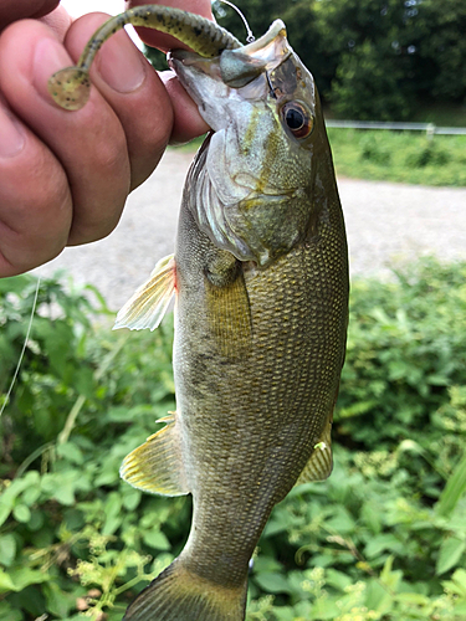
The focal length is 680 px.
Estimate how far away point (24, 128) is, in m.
0.242
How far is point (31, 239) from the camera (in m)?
0.269
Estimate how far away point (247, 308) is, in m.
0.293
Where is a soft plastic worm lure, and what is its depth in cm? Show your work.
Position in the image: (150, 18)
Opposite edges: (49, 82), (213, 22)
Span in the image = √((213 - 49)² + (82 - 22)²) = 175 px
Actual span ≈ 5.6 cm
Distance from the camera = focal length × actual span / span in the image = 680 × 5.6 / 175 = 21.8 cm
